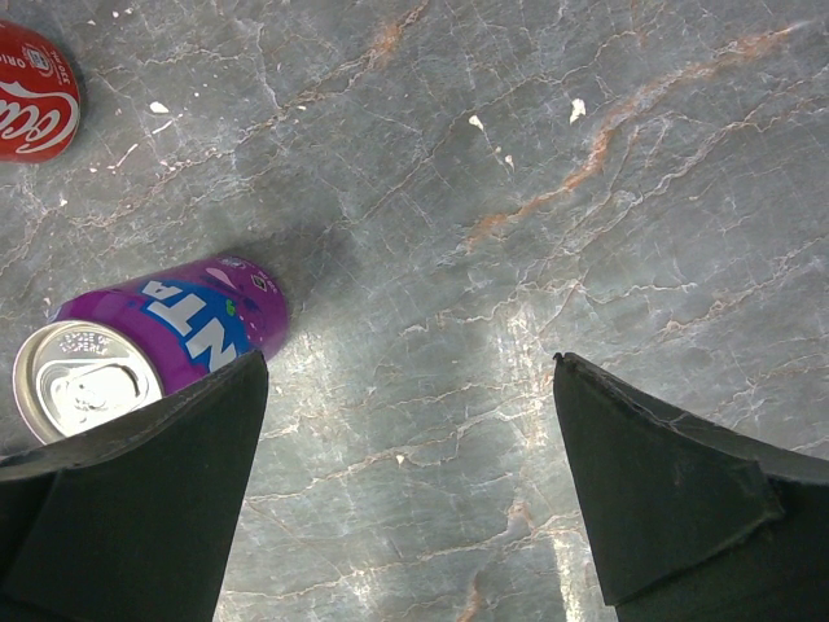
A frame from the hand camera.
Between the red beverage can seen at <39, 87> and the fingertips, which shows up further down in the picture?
the fingertips
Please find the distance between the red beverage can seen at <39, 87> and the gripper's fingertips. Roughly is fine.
0.22 m
